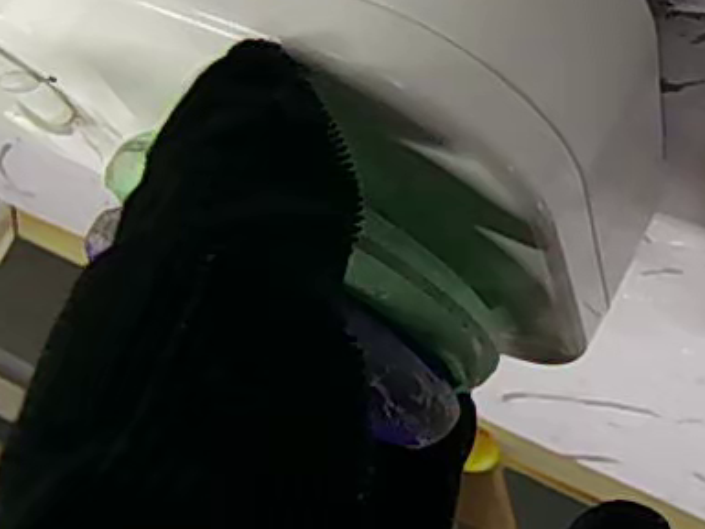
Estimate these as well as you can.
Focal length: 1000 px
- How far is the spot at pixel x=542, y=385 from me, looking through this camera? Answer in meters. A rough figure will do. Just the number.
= 0.33
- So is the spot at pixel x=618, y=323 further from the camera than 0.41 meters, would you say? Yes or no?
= no
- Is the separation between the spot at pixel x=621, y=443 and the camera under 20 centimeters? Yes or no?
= no
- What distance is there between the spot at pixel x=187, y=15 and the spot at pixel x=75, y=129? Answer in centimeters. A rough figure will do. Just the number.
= 7
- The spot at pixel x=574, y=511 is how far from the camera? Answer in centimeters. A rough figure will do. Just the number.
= 65
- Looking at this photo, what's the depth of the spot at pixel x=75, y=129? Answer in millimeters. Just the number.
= 183
